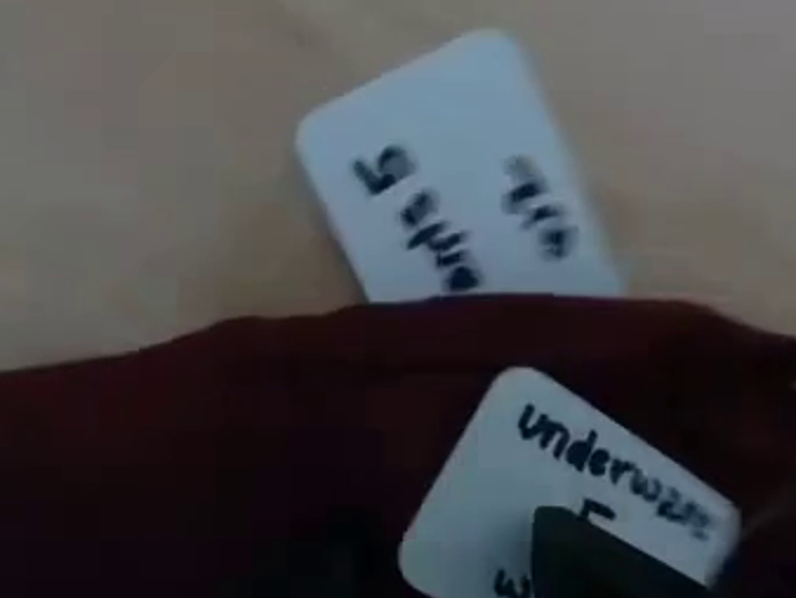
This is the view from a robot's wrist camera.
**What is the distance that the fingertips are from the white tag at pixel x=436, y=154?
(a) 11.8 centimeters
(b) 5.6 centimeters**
(b) 5.6 centimeters

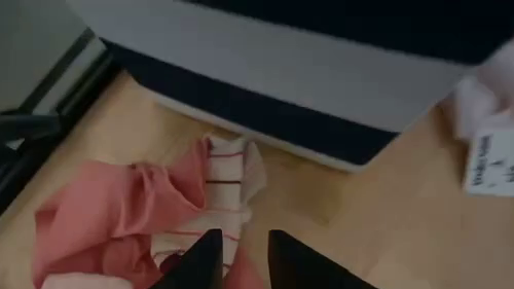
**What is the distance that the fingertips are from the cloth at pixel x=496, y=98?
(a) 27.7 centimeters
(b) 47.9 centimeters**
(a) 27.7 centimeters

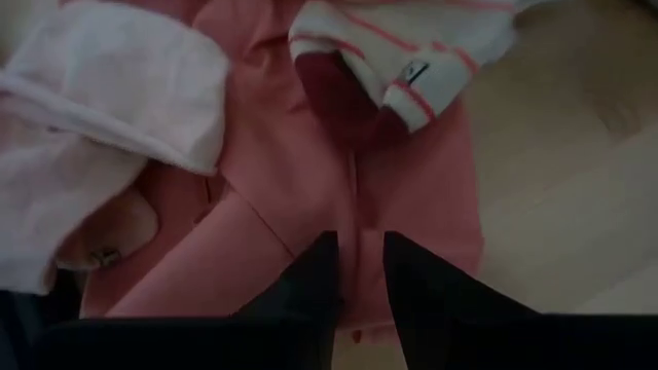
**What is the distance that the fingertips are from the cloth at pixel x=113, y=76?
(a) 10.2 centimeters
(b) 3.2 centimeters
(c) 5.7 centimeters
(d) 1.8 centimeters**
(a) 10.2 centimeters

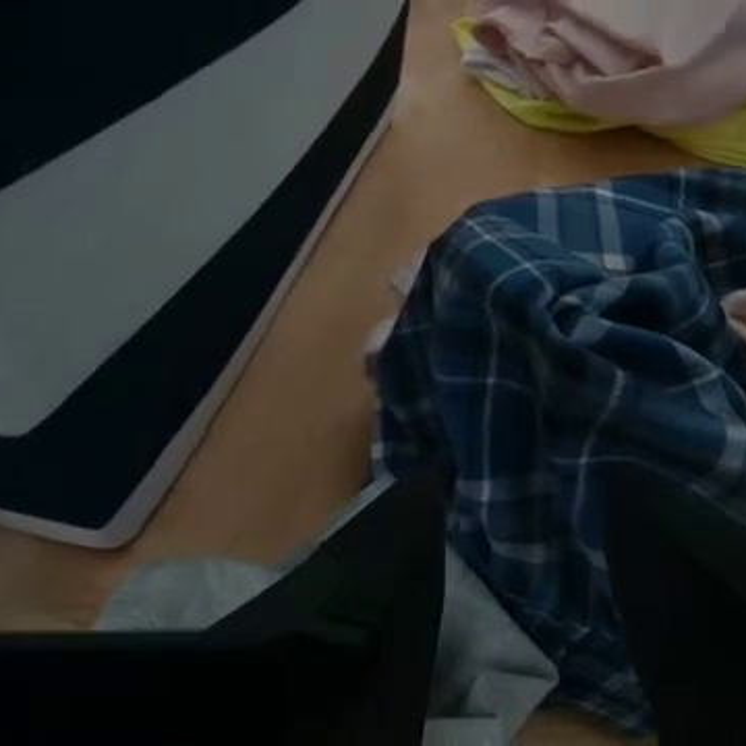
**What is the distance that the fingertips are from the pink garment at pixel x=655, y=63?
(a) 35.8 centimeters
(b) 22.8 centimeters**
(a) 35.8 centimeters

